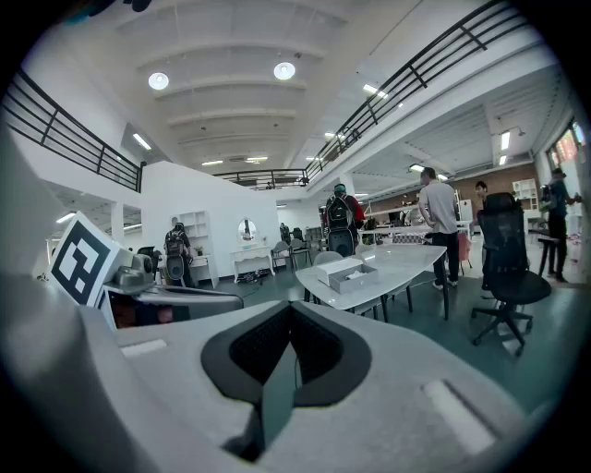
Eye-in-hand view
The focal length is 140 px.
### What's the straight distance from the spot at [291, 130] over to the spot at [254, 194]? Use metres. Use a full sentence.
The real-world distance between the spot at [291, 130] and the spot at [254, 194] is approximately 4.13 m.

### Answer this for the image: the spot at [254, 194] closer to the camera than the spot at [291, 130]? (yes/no)
yes

### Figure out the depth difference between the spot at [418, 237] and the closer spot at [388, 137]
Use metres. Use a full sentence.
The offset in depth of the spot at [418, 237] relative to the spot at [388, 137] is 0.59 m.

### Kindly provide the distance between the spot at [267, 200] and the spot at [209, 131]. Use metres. Use a full sentence.
The Euclidean distance from the spot at [267, 200] to the spot at [209, 131] measures 4.37 m.

### How far is the spot at [267, 200] from me, looking through this camera? Use metres. Use a full sentence.
The spot at [267, 200] has a depth from the camera of 3.82 m.

### Depth reading at the spot at [356, 150]? Use metres. Use a full sentence.
The distance from the camera to the spot at [356, 150] is 2.71 m.

### The spot at [209, 131] is how far from the camera? Use metres. Use a full sentence.
From the lens, the spot at [209, 131] is about 4.46 m away.

### What distance is there between the spot at [388, 137] and the spot at [418, 237]? Use metres. Use a full sentence.
The vector from the spot at [388, 137] to the spot at [418, 237] has a length of 2.24 m.

